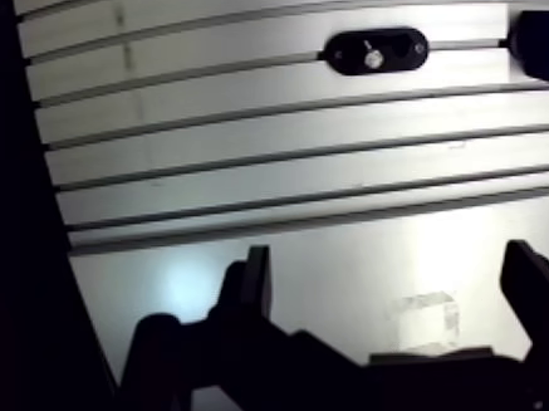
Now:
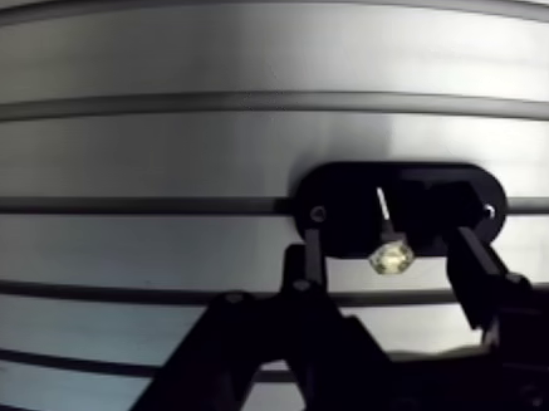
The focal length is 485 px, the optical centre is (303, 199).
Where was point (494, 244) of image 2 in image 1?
[423, 67]
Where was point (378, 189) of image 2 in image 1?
[365, 40]
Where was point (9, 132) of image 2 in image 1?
[175, 37]
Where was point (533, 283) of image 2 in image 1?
[455, 87]
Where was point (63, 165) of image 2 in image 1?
[208, 50]
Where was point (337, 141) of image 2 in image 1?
[342, 23]
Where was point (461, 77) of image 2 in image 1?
out of view
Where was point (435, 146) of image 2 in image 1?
[388, 21]
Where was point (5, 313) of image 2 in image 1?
[168, 143]
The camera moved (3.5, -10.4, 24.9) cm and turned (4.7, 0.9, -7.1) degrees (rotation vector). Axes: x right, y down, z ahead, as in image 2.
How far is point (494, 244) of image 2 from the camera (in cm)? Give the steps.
In image 1: (423, 67)
Lens distortion: too large to triangulate
Depth by eye ≈ 23.8 cm
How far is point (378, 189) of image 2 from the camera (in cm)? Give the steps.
In image 1: (365, 40)
Lens distortion: too large to triangulate
Depth by eye ≈ 21.7 cm
